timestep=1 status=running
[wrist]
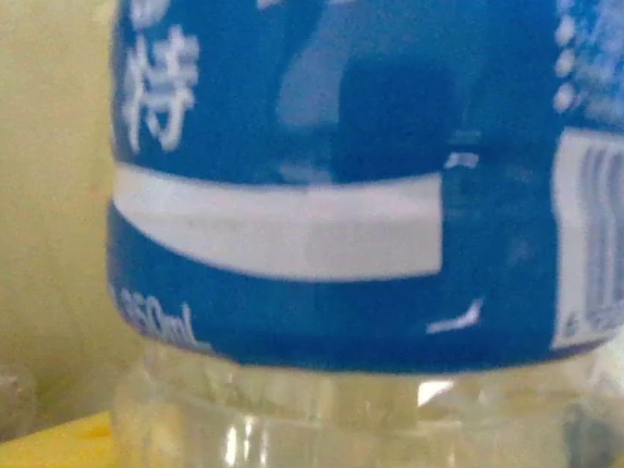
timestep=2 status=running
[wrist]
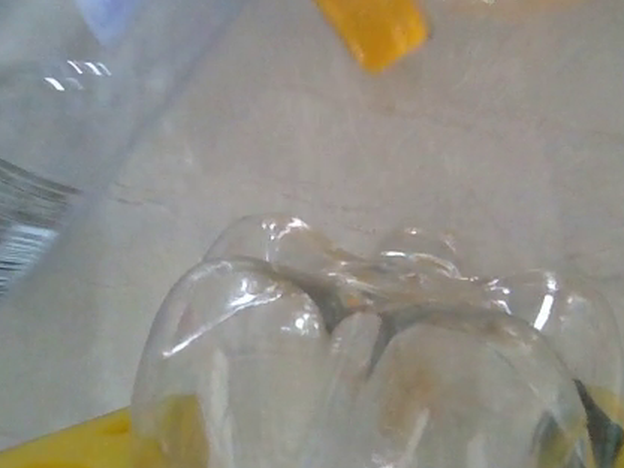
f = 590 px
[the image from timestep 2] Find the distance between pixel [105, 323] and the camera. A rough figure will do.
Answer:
0.19 m
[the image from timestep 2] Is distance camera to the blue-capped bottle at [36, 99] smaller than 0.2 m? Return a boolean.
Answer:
true
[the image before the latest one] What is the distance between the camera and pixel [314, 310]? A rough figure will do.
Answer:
0.07 m
